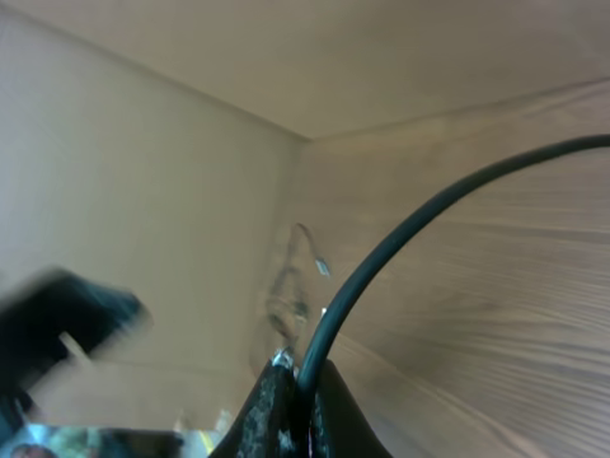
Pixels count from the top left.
Q1. What distance is there between point (169, 429) and point (1, 312)? I need it in mm. Leave out the unit.
A1. 852

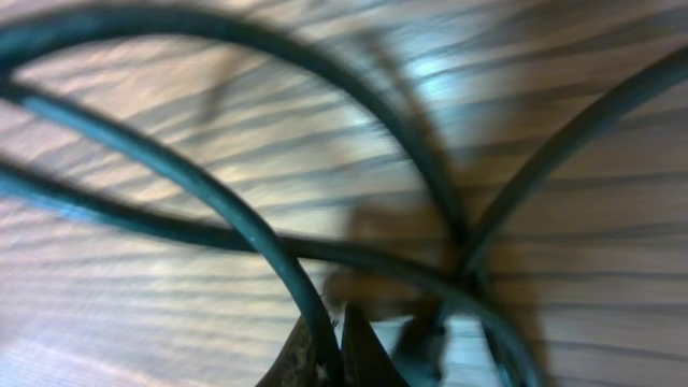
Q2. What distance is there between point (357, 67) and point (220, 353)? I need it in mm. Leave out the unit.
A2. 112

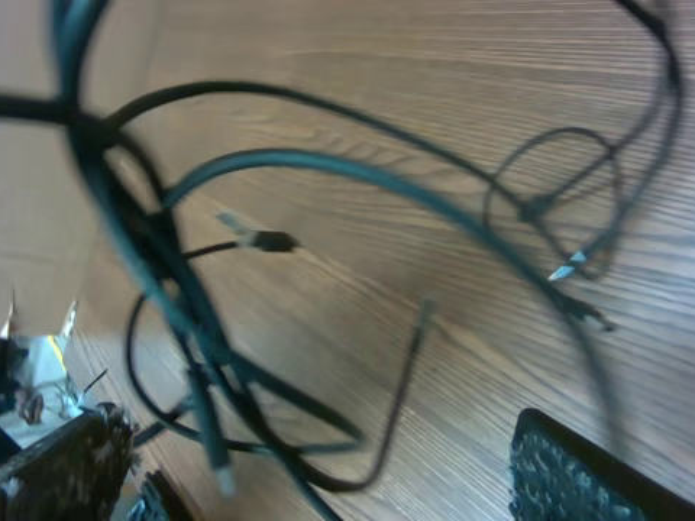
Q3. What distance is there between point (620, 103) and point (96, 57)? I need it in mm. Leave out the unit.
A3. 782

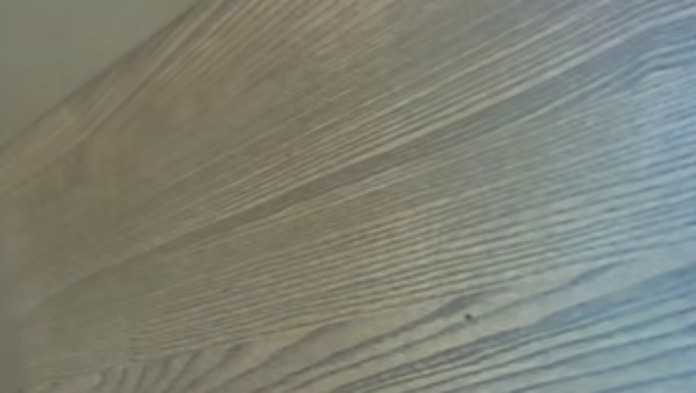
Q4. What distance is there between point (553, 206) and point (177, 80)? I need it in mm. Leave out the unit.
A4. 309

